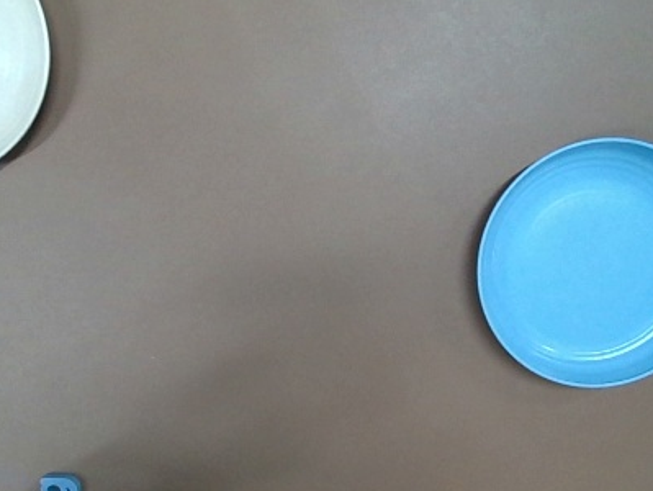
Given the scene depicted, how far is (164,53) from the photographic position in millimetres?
504

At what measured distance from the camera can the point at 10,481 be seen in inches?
21.58

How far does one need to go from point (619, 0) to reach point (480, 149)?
0.499 feet

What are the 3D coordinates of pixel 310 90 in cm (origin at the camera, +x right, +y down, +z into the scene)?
(-1.3, -12.0, 50.5)

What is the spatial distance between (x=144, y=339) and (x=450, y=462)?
11.13 inches

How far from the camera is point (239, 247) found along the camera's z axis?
0.52 metres

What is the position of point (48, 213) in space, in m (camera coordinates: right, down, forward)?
(-0.226, -0.025, 0.520)

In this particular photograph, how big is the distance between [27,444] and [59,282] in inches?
5.89

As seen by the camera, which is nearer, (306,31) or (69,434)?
(306,31)

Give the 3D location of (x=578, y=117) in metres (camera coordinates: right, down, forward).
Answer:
(0.199, -0.101, 0.502)

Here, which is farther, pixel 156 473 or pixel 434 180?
pixel 156 473

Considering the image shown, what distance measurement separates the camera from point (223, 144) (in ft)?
1.68

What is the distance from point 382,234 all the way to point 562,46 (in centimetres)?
20.1

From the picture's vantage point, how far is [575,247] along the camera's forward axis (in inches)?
20.06

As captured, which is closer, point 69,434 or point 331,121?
point 331,121

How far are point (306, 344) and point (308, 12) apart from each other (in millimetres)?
263

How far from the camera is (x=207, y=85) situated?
50.6 centimetres

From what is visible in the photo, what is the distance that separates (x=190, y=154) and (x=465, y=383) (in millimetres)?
295

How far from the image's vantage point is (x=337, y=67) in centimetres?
50.2

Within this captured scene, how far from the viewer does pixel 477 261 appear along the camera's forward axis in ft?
1.60

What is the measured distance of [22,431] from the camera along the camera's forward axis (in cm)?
54.2
